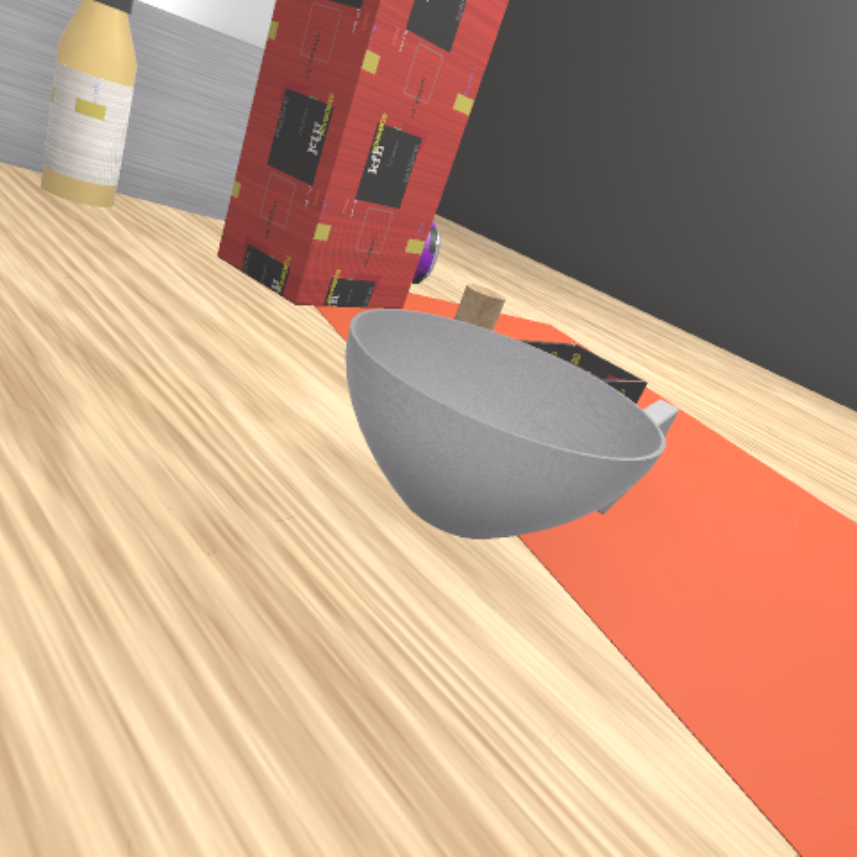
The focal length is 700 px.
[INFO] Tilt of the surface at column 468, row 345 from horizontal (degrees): 77
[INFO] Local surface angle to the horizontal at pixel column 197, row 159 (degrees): 90
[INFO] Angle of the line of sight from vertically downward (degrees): 69
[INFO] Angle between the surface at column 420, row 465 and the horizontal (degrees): 60
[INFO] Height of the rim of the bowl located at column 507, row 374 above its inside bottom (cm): 5
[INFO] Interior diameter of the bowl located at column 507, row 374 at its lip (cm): 11
